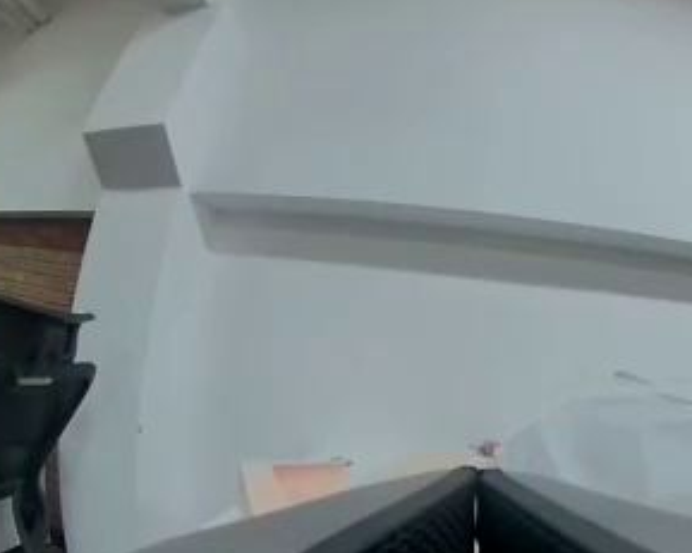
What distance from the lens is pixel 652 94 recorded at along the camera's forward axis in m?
0.84

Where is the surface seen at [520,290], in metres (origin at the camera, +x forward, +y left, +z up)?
(0.983, -0.512, -0.040)

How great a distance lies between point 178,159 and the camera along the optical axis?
1.13 metres

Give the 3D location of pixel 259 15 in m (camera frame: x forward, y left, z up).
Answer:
(1.329, 0.398, 1.017)

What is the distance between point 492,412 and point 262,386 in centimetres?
70.9

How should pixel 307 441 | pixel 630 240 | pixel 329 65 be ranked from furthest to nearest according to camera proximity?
pixel 329 65 → pixel 307 441 → pixel 630 240

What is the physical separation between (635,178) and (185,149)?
54.10 inches

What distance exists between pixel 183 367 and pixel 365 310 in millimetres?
634

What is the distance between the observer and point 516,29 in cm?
102.7

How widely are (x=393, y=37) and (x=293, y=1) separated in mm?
497

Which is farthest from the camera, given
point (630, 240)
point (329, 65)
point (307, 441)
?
point (329, 65)

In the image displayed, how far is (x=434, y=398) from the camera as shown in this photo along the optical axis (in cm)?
99.0

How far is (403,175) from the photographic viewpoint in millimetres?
997

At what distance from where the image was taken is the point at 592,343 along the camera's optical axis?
0.88 metres

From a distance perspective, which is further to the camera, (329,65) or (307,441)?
(329,65)

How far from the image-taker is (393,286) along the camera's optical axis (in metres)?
1.10

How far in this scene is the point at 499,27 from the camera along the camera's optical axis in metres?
1.04

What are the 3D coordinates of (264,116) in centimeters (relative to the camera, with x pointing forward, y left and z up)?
(118.0, 28.1, 51.5)

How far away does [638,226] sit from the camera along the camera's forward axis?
2.557ft

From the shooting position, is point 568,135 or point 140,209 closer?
point 568,135

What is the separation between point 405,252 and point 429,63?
2.053 feet

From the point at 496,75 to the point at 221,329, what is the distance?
3.960ft

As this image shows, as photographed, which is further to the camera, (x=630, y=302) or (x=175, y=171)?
(x=175, y=171)
